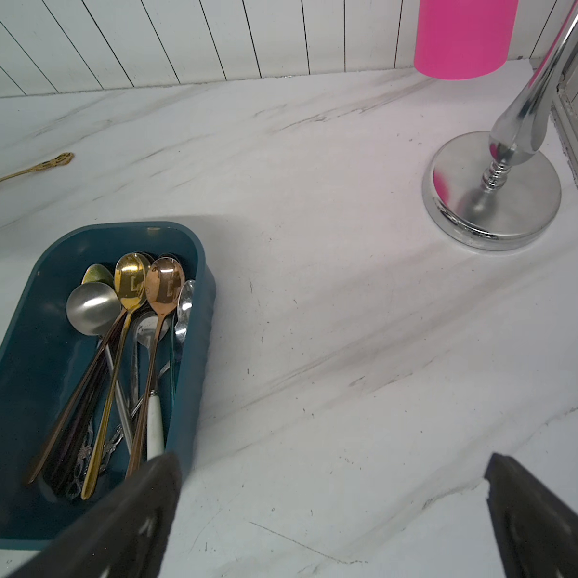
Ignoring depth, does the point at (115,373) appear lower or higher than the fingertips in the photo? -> higher
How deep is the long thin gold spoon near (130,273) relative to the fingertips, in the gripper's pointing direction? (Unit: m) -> approx. 0.239 meters
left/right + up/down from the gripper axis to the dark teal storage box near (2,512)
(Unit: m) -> 0.254 meters left and 0.167 meters down
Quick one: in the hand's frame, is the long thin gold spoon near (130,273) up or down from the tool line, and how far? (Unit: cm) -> 4.8 centimeters down
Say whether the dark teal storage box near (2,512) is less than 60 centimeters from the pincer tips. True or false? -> true
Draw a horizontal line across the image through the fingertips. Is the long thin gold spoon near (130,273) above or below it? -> above
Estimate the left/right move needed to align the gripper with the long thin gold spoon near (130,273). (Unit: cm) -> 20.8 centimeters left
